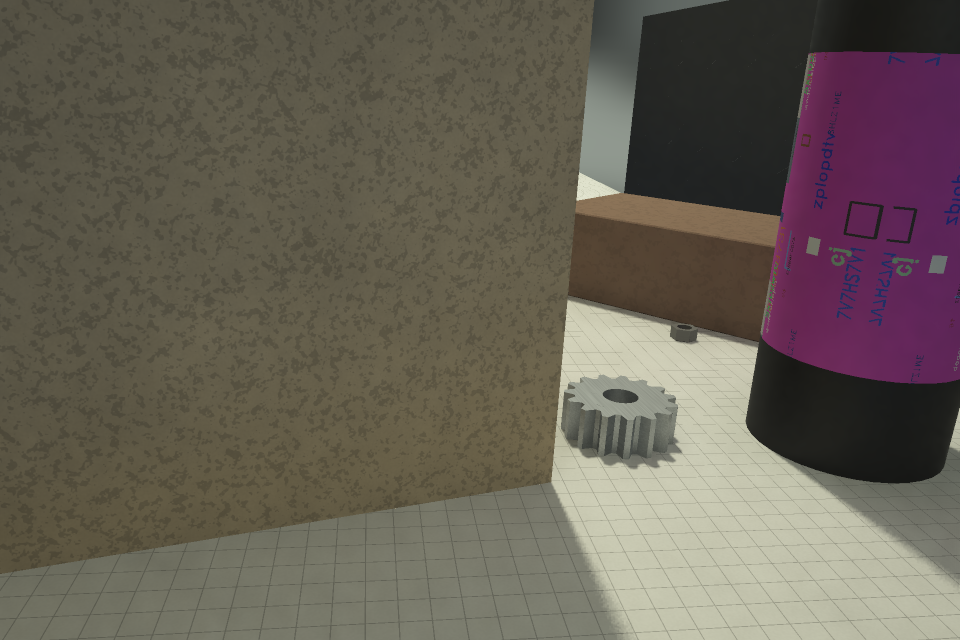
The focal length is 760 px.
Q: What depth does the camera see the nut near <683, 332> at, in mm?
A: 426
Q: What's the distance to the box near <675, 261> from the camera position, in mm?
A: 454
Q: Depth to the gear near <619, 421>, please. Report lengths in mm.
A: 290
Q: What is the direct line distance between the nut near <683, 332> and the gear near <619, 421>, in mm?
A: 151
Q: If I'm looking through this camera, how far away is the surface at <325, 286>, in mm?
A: 219
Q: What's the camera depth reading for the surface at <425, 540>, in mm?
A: 234
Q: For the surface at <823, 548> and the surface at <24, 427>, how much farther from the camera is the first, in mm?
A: 41
